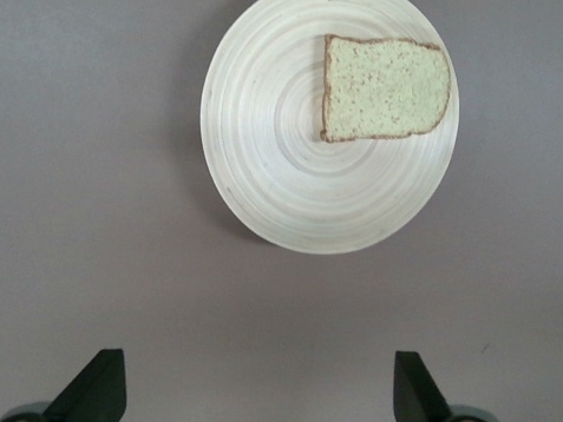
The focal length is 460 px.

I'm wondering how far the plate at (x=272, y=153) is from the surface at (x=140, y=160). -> 145 mm
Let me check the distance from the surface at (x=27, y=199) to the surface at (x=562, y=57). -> 682 mm
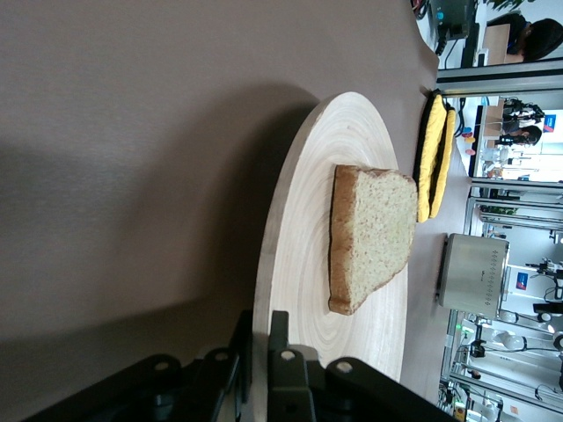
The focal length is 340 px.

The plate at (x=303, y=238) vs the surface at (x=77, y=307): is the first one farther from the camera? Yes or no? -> yes
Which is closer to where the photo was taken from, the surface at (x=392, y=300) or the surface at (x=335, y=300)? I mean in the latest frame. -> the surface at (x=335, y=300)
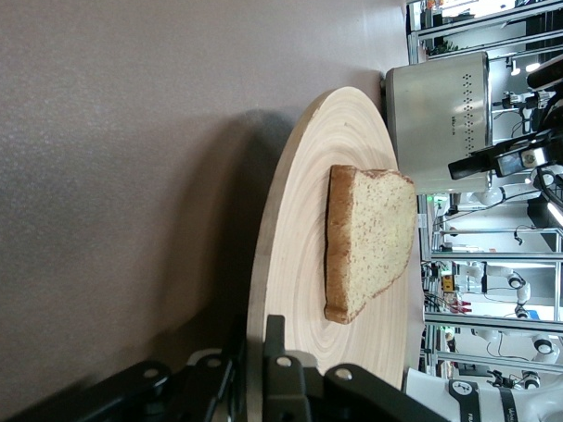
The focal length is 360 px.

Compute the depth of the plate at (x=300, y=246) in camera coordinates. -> 226 mm
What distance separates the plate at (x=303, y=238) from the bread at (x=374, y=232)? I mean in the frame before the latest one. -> 84 mm
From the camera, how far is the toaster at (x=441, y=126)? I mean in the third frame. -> 642 mm
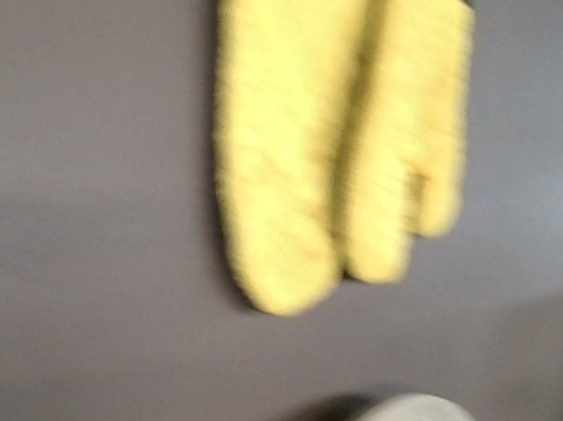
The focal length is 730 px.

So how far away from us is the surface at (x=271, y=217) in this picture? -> 410 mm
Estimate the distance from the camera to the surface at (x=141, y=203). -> 358 mm
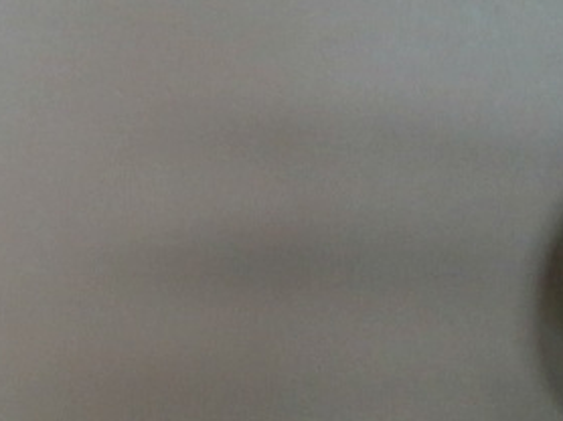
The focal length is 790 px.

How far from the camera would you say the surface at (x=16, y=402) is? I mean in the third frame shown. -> 94 mm
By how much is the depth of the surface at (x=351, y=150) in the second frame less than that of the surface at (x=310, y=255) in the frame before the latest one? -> 162 mm
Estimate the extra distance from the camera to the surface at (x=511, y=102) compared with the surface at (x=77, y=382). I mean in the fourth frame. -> 361 mm
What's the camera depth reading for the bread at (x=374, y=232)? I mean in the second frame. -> 287 mm
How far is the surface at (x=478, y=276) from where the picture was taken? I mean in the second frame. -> 1052 mm
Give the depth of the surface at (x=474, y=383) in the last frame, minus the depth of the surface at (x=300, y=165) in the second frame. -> 514 mm
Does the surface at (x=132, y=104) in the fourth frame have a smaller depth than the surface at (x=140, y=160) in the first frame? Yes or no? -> yes
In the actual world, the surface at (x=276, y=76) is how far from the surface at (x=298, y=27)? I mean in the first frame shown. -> 55 mm
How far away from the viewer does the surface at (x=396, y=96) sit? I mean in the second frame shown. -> 448 mm
